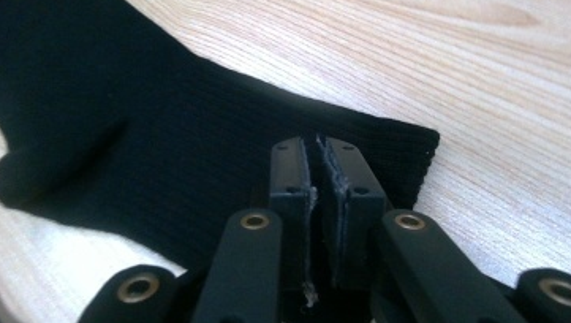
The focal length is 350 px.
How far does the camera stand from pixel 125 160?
11.4 centimetres

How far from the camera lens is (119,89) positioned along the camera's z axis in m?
0.136

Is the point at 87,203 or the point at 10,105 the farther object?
the point at 10,105

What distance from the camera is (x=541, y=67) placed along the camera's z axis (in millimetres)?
127

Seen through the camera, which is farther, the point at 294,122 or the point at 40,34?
the point at 40,34

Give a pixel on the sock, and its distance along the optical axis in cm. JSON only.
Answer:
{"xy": [139, 136], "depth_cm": 12.0}

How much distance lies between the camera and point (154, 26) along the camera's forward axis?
0.158m

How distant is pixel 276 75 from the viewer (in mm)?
140

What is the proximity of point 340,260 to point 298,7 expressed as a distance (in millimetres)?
119

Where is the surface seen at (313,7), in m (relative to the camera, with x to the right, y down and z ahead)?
(0.013, -0.069, 0.153)

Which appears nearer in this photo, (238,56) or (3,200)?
(3,200)

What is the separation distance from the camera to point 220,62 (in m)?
0.144

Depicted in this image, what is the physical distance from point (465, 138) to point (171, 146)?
0.329 ft

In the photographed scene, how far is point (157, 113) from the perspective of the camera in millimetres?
126

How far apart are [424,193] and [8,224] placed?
0.476ft

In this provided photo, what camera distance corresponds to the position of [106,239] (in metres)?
0.104

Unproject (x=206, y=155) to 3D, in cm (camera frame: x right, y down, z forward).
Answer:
(-2.5, -0.2, 10.8)
